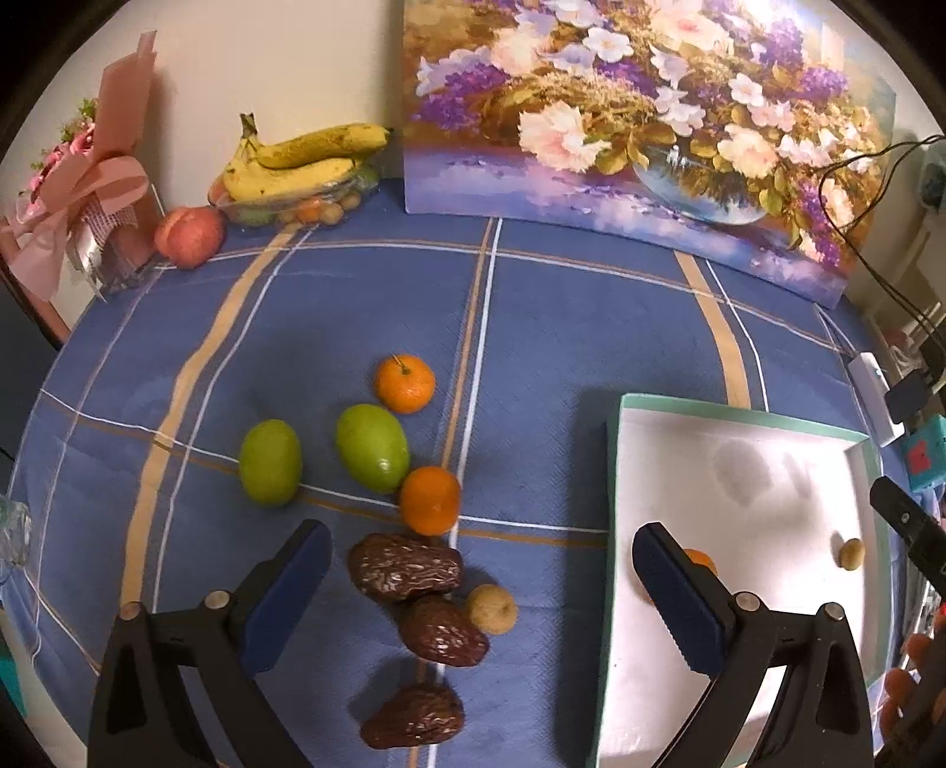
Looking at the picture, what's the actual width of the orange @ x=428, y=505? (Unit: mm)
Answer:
30 mm
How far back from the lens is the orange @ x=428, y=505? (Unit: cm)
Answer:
16.8 cm
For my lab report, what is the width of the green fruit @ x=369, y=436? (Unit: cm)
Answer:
3.6 cm
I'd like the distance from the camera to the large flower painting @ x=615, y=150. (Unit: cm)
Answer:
25.9 cm
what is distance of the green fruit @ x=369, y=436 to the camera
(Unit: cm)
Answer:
18.0 cm
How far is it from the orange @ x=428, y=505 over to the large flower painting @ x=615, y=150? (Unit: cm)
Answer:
34.4 cm
